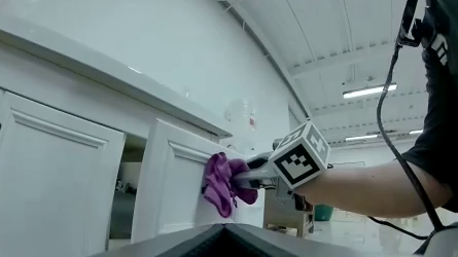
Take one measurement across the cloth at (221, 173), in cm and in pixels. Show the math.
Physical size ~ 10.3 cm
Opposite edges: (212, 155), (235, 198)
Apparent size = sqrt((235 - 212)**2 + (198 - 155)**2) = 49 px
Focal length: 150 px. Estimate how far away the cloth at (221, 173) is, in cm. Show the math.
Distance = focal length * physical size / apparent size = 150 * 10.3 / 49 = 31.5 cm
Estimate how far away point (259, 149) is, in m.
1.835
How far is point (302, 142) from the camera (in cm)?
20.2
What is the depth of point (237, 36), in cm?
179.9
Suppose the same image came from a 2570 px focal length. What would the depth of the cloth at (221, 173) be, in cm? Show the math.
Distance = focal length * physical size / apparent size = 2570 * 10.3 / 49 = 540.2 cm
